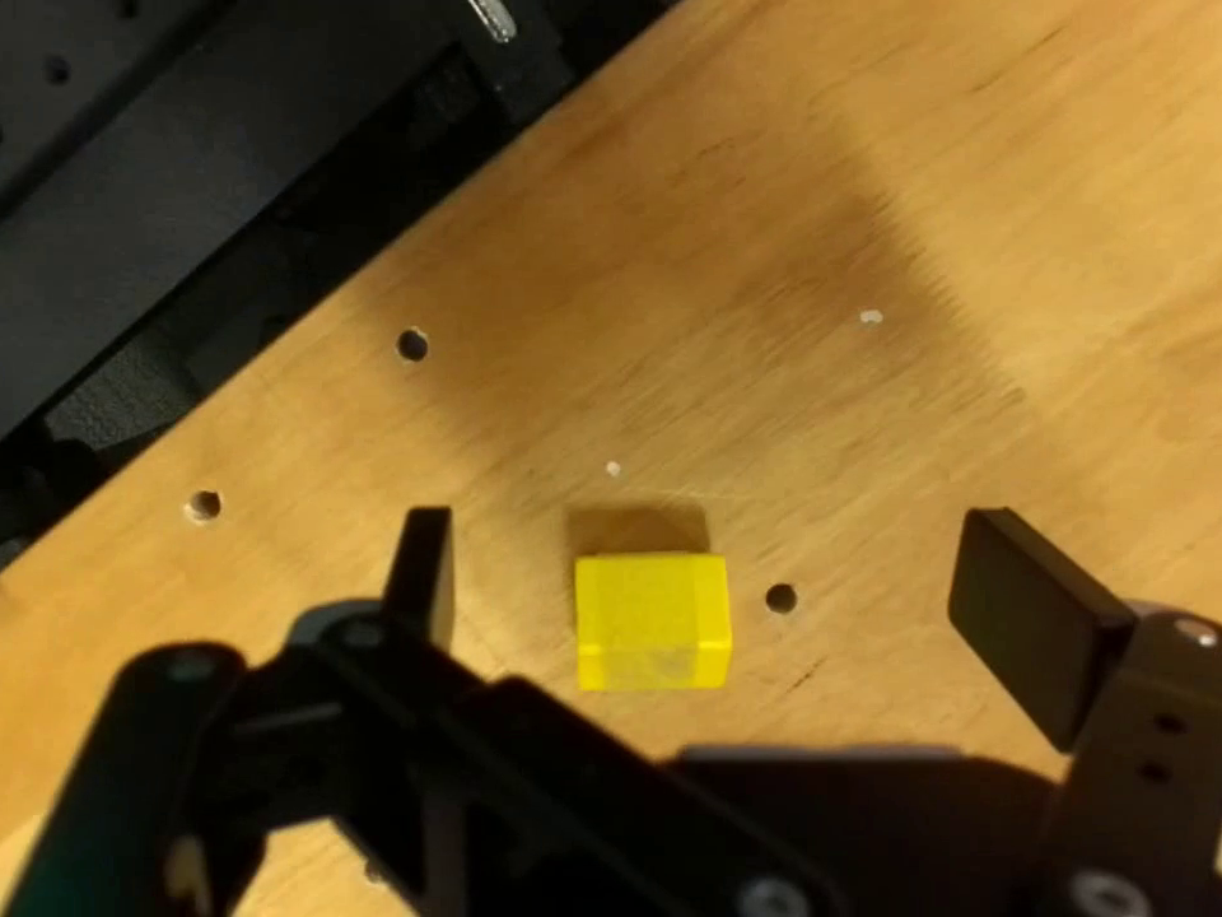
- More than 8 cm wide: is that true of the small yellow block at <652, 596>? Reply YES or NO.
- NO
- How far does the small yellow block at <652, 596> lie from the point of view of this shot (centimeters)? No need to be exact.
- ~25 cm
